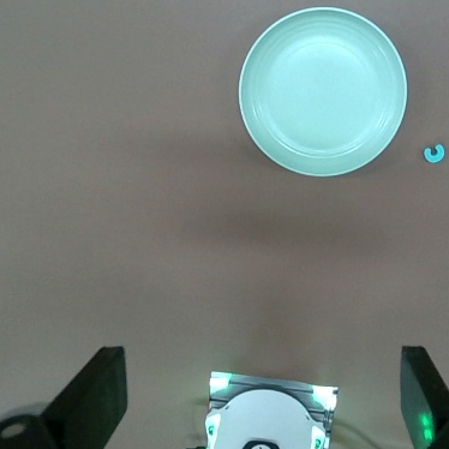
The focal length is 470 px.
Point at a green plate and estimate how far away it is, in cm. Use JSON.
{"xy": [323, 88], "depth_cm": 56.2}
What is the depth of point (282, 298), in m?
0.656
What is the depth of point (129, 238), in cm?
63.7
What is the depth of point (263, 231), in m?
0.626
